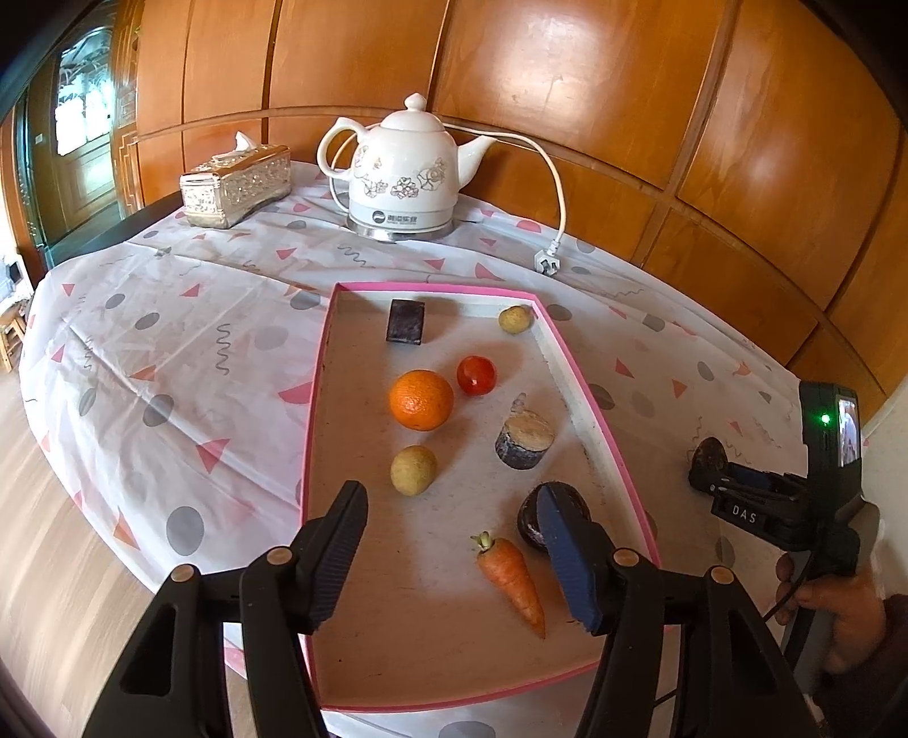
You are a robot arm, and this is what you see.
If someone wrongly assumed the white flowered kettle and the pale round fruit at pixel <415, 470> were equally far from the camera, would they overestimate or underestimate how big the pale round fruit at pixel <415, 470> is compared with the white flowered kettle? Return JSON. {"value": "overestimate"}
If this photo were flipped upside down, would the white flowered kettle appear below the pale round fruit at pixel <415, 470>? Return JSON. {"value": "yes"}
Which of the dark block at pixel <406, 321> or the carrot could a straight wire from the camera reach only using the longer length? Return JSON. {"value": "the dark block"}
